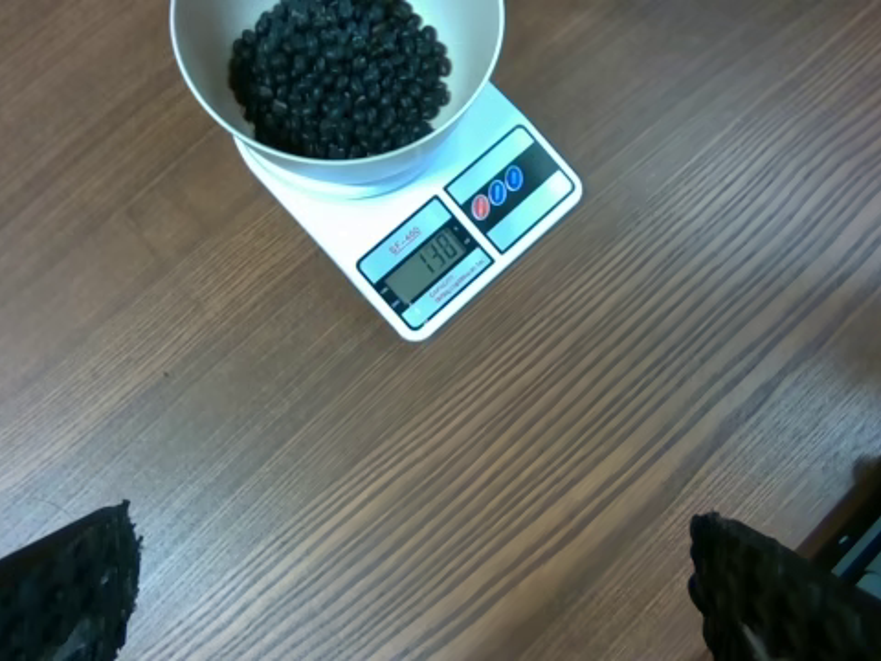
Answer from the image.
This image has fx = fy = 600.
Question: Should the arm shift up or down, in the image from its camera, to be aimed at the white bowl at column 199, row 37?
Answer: Up

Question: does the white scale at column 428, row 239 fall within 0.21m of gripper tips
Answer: No

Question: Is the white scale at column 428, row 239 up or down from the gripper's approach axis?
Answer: Down

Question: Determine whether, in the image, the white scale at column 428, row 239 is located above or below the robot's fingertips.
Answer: Above

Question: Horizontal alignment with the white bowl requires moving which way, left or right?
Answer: Left

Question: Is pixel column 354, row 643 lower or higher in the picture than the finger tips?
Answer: Lower

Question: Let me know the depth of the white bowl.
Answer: 0.312m

